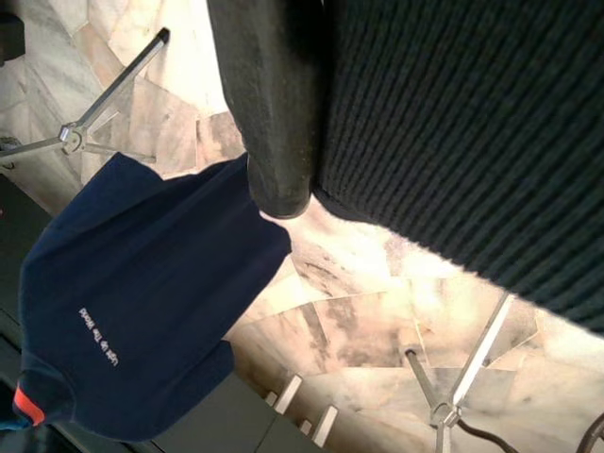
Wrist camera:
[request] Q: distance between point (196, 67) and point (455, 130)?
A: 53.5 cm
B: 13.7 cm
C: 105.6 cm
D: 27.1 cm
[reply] C
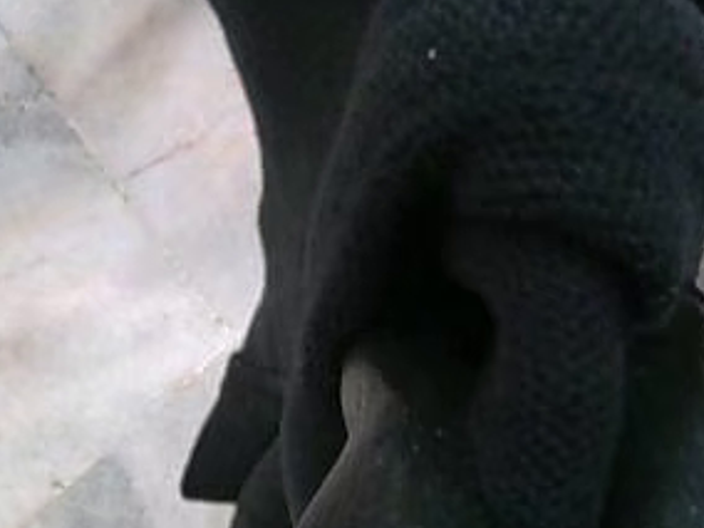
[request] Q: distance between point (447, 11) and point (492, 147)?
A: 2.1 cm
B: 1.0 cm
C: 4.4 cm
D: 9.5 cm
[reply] B
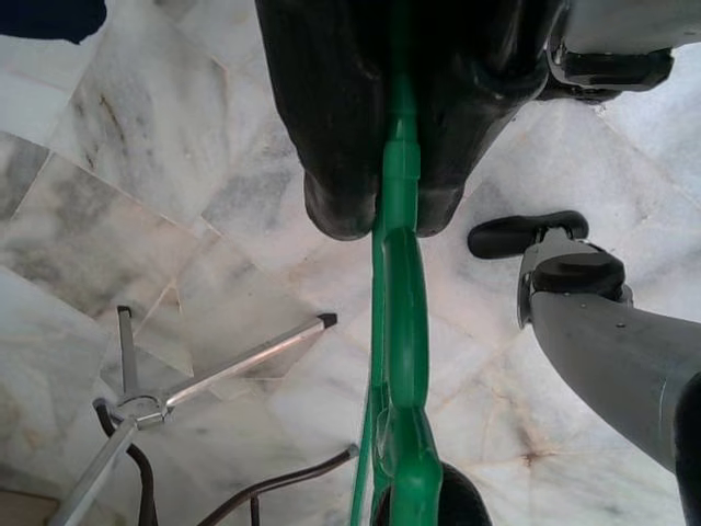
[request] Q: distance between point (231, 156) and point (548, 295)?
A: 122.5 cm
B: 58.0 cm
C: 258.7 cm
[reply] B
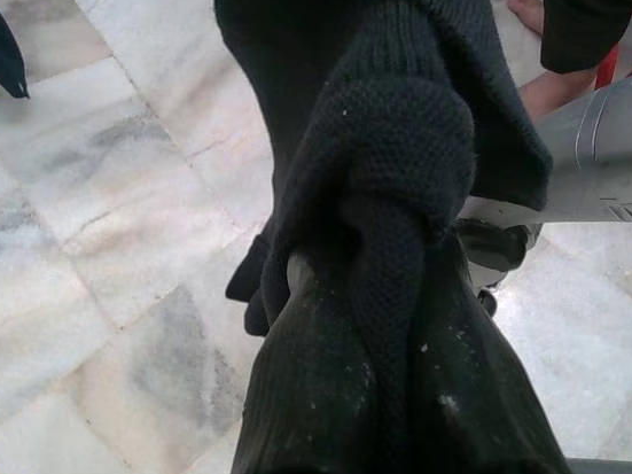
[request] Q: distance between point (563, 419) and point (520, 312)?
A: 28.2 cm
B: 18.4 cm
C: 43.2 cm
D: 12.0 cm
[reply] B
